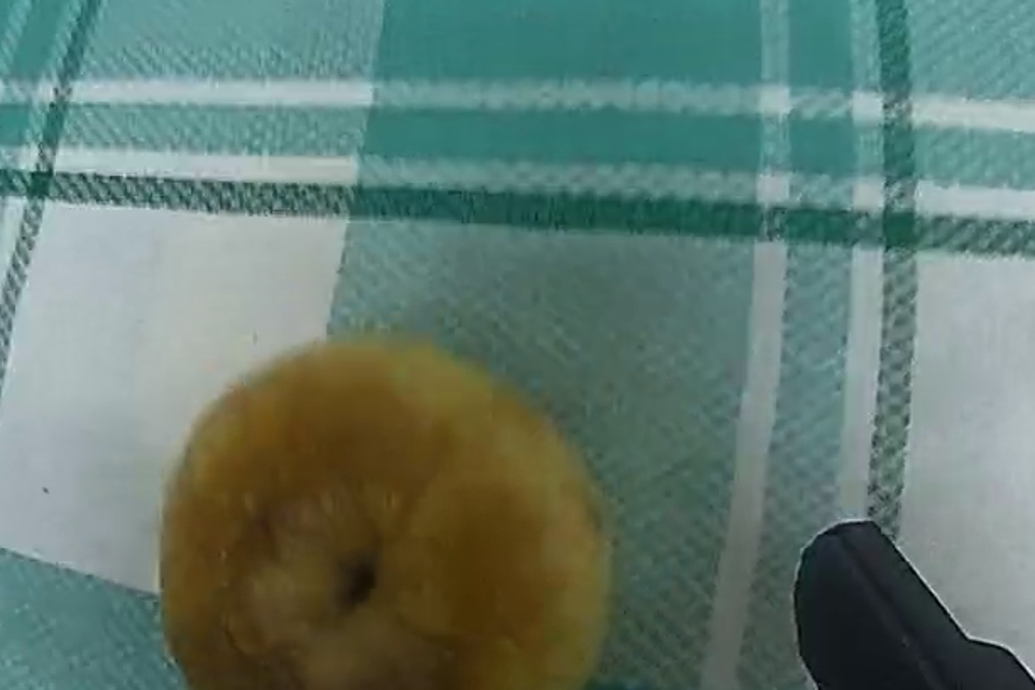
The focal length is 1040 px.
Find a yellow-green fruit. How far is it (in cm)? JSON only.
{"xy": [386, 550], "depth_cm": 12.6}
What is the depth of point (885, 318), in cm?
15.5
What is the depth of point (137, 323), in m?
0.205
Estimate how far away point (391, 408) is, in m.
0.132
